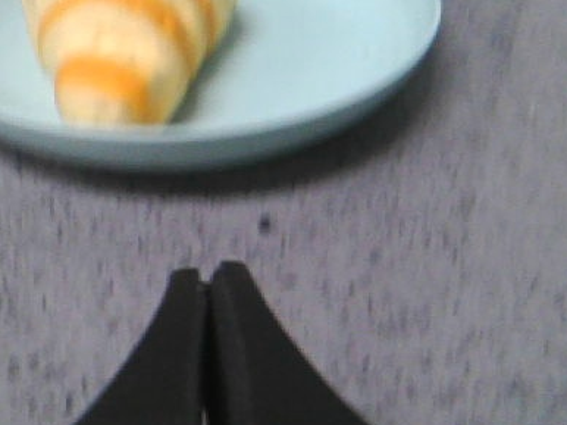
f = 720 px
| TCP to the pale blue plate at (338, 8) along tool axis | 20.7 cm |
| gripper-frame in-plane end effector move to the pale blue plate at (338, 8) | Right 5.5 cm and up 0.9 cm |
